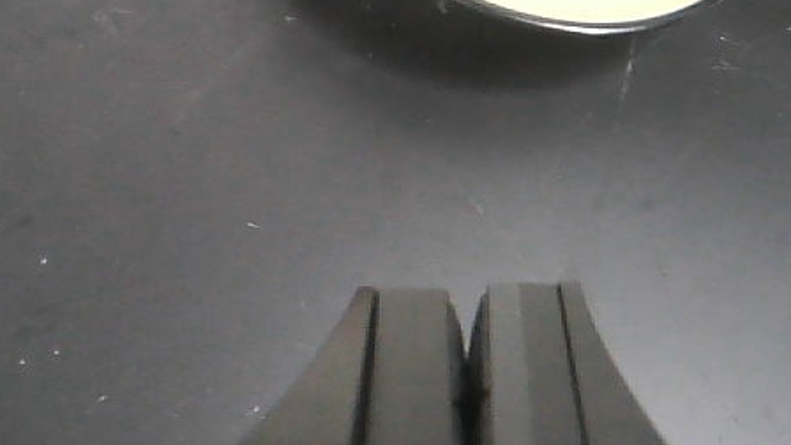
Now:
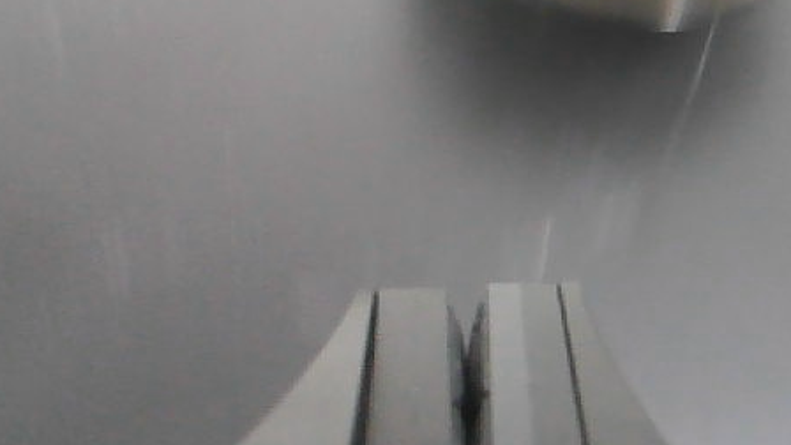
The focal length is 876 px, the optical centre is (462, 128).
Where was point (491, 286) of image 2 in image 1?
moved
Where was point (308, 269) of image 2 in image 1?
[150, 412]
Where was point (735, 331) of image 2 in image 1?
[665, 427]
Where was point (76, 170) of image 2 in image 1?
out of view
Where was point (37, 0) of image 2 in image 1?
out of view
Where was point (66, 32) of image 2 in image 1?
out of view
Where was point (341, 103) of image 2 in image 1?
[174, 144]
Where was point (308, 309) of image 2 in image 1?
out of view
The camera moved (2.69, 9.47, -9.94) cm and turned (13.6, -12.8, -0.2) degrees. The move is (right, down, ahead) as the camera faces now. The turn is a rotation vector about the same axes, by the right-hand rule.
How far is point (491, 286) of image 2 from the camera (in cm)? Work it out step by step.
Match in image 1: it moved, so can't triangulate
Depth ≈ 11.2 cm
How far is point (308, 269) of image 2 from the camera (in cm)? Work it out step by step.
Match in image 1: (150, 412)
Lens distortion: small
Corrected for the turn = (150, 412) rotated by (-13.6, 12.8, 0.2) degrees = (335, 641)
Disparity in y = 641 − 269 = 372 px
Pixels from centre = 641 − 128 = 513 px
Depth = (focal length × move down − pixels from centre × move ahead) / disparity = (876 × 9.47 − 513 × (-9.94)) / 372 = (8295.72 − (-5099.22)) / 372 = 13394.94 / 372 = 36.0 cm
